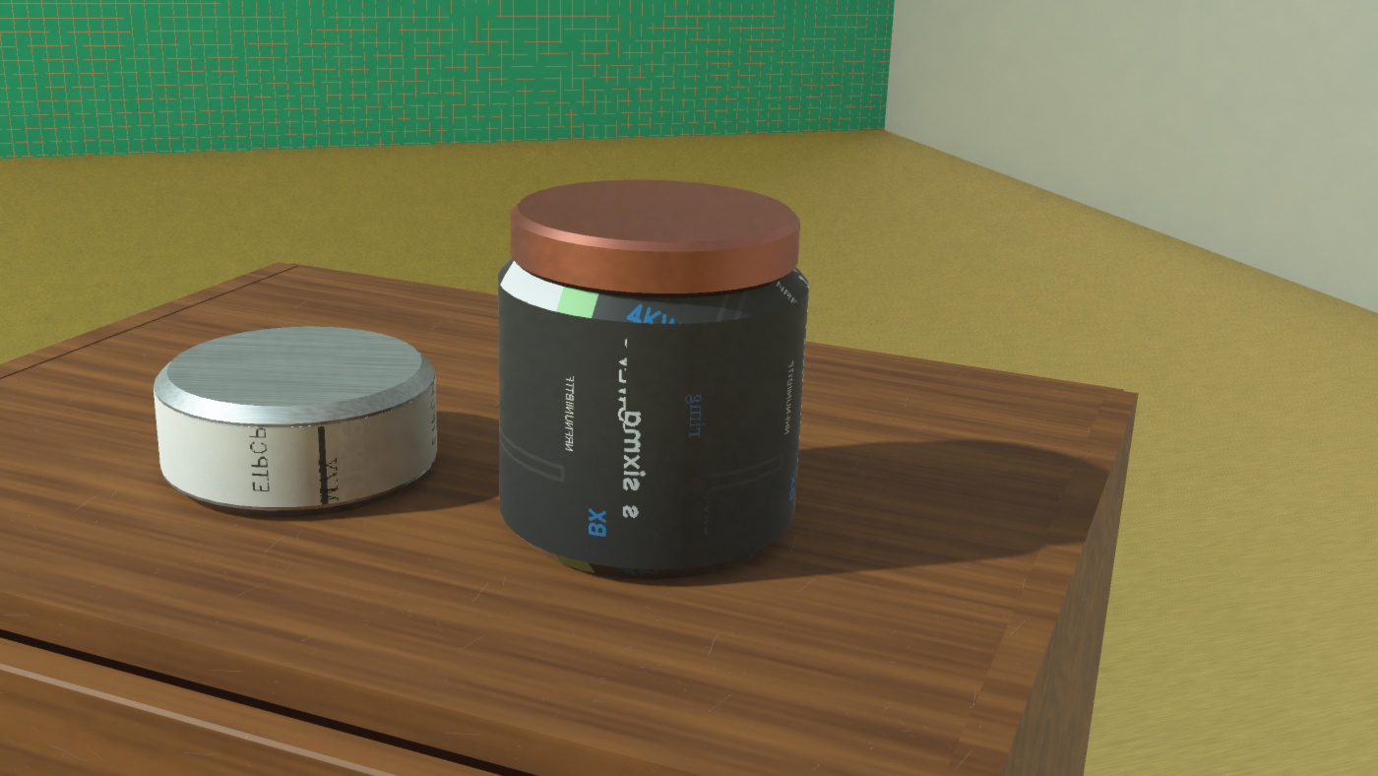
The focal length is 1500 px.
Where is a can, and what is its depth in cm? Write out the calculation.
Pixel: (296, 420)
Opposite edges: (156, 425), (435, 418)
Size in pixels = √((435 - 156)² + (425 - 418)²) = 279 px
True size ≈ 8.2 cm
Depth = focal length × true size / size in pixels = 1500 × 8.2 / 279 = 44.1 cm
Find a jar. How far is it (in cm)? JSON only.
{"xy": [651, 375], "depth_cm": 38.8}
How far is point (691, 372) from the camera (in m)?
0.389
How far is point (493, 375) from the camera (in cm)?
56.9
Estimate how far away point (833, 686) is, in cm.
36.3
